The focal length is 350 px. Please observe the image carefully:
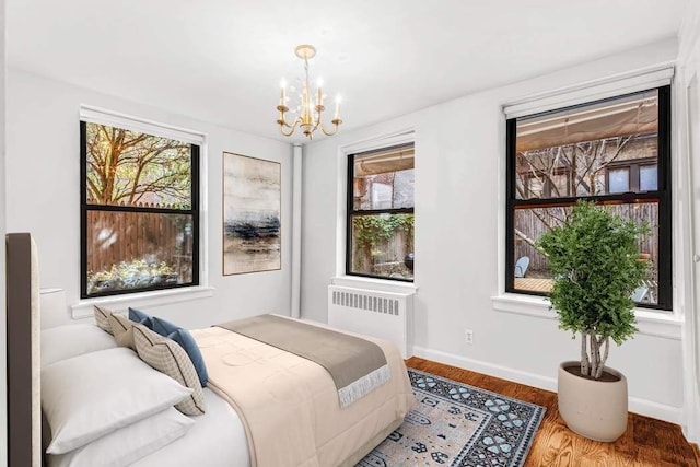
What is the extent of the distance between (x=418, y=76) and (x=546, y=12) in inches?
36.3

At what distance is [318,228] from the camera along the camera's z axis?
4.30 m

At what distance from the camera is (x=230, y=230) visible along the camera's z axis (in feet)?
12.6

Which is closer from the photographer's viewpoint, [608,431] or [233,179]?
[608,431]

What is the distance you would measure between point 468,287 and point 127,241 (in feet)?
10.2

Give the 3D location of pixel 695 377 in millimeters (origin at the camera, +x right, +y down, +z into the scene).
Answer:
(1976, 827, 1997)

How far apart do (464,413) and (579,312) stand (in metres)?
0.98

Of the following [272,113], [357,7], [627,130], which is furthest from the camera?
[272,113]

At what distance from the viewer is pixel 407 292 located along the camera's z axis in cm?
348

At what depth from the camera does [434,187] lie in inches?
129

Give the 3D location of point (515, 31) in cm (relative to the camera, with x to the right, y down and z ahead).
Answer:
(100, -122, 210)

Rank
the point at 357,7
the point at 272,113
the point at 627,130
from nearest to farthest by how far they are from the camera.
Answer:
the point at 357,7, the point at 627,130, the point at 272,113

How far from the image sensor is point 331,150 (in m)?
4.17

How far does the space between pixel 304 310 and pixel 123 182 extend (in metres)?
2.44

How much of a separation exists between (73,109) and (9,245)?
2.55 meters

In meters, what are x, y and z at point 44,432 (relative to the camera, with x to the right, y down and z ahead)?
(-0.95, 0.62, 1.09)

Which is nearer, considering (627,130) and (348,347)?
(348,347)

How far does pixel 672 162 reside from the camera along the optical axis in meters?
2.25

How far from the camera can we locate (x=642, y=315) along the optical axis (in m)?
2.30

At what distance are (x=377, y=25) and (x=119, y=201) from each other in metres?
2.68

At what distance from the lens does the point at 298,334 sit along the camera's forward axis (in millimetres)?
2342

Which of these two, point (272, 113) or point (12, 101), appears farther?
point (272, 113)

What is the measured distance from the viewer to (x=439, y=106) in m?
3.24
